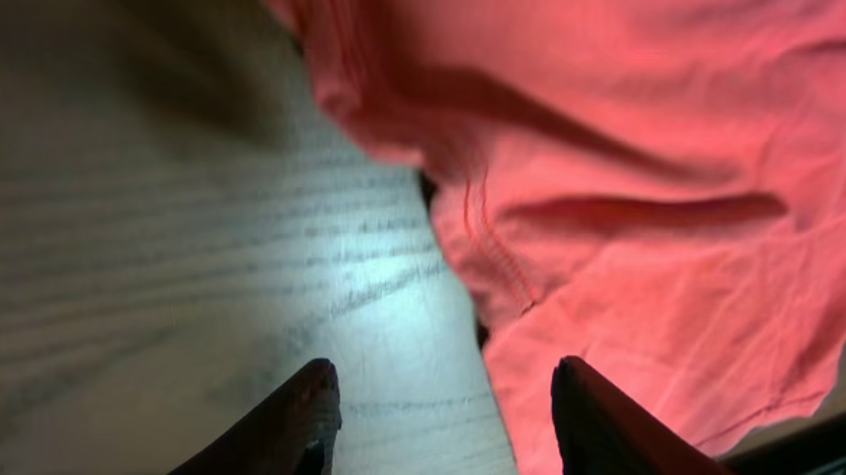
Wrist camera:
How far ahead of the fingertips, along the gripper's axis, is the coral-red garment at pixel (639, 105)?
3.3 inches more.
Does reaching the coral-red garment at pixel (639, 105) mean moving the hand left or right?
Easy: right.
